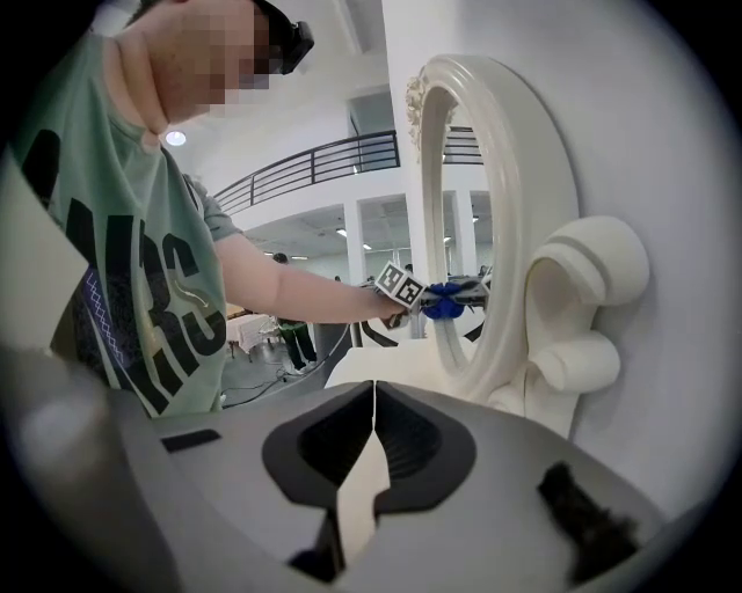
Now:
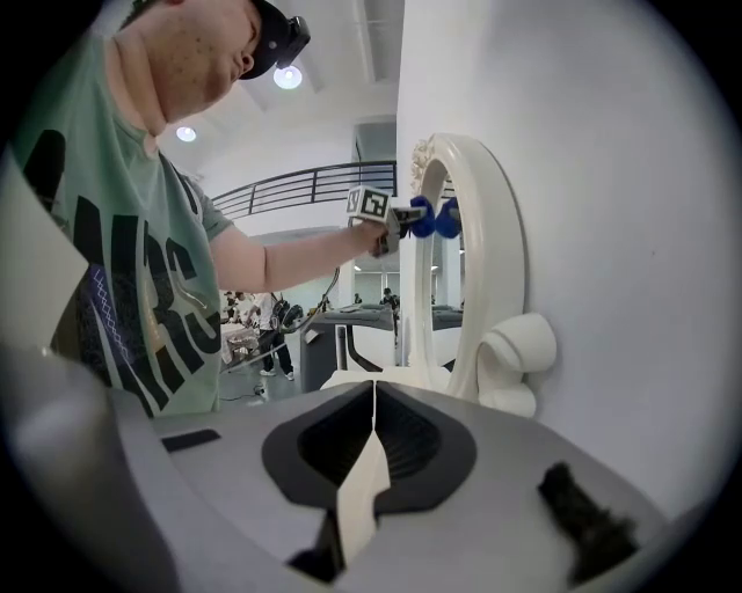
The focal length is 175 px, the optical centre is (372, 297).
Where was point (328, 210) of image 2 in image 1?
[329, 189]
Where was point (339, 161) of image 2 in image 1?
[335, 138]
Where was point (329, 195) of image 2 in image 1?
[329, 173]
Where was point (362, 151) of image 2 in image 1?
[359, 126]
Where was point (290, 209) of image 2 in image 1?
[291, 193]
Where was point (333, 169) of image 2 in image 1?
[330, 147]
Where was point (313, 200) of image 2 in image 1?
[313, 182]
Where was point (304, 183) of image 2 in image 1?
[302, 166]
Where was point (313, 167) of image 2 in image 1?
[310, 148]
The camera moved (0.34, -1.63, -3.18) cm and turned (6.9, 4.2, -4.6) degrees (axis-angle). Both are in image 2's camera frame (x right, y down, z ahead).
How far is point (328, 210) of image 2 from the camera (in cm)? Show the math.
Match in image 1: (329, 189)
Lens distortion: too large to triangulate
Depth by eye ≈ 259.3 cm
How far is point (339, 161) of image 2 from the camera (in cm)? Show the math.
Match in image 1: (335, 138)
Lens distortion: too large to triangulate
Depth by eye ≈ 263.3 cm
